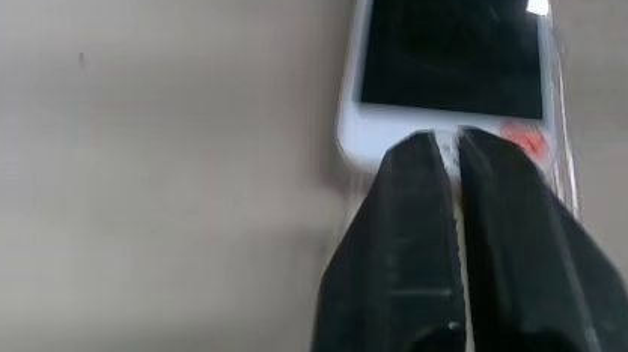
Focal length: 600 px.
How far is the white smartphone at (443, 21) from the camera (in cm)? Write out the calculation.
True size ≈ 5.8 cm
Edge pixels: (353, 21), (548, 21)
Apparent size = 548 - 353 = 195 px
Depth = focal length · true size / apparent size = 600 · 5.8 / 195 = 17.8 cm
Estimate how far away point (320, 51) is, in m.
0.190
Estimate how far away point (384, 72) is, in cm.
16.1
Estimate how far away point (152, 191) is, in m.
0.155
